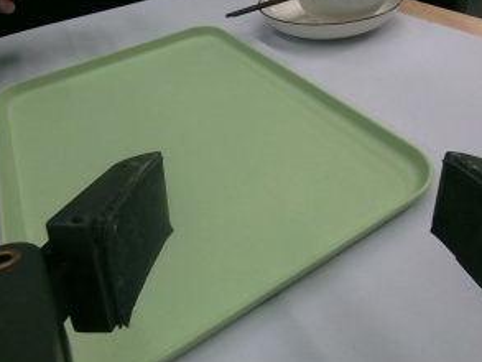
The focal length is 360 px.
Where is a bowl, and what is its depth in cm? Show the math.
Location: (334, 5)
Endpoints: (301, 4), (380, 4)
Size in the image = 380 - 301 = 79 px
True size: about 9.2 cm
Depth = focal length * true size / size in the image = 360 * 9.2 / 79 = 41.9 cm
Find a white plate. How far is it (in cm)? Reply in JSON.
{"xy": [342, 30], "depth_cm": 39.8}
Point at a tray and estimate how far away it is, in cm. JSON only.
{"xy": [291, 175], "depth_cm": 26.2}
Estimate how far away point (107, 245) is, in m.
0.07
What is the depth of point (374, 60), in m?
0.39
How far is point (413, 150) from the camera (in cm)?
25.7
